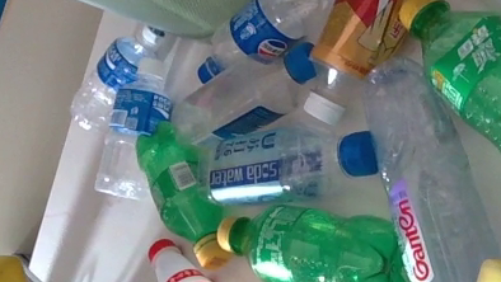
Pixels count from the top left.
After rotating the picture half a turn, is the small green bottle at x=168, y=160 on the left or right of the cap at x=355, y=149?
right
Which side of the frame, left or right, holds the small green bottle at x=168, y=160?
left
